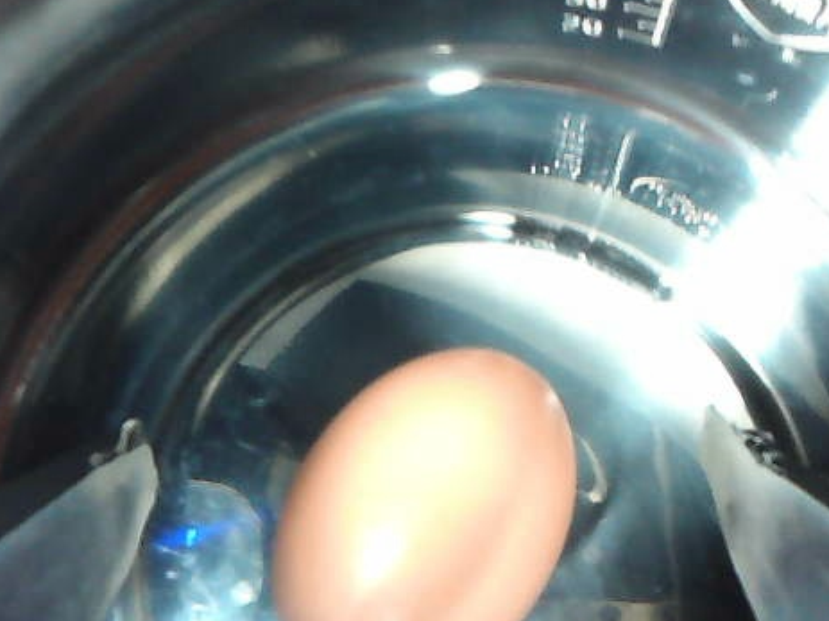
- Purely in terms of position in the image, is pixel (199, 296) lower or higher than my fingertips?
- higher
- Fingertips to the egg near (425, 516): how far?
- 26 millimetres
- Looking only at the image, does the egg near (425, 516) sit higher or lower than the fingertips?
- lower
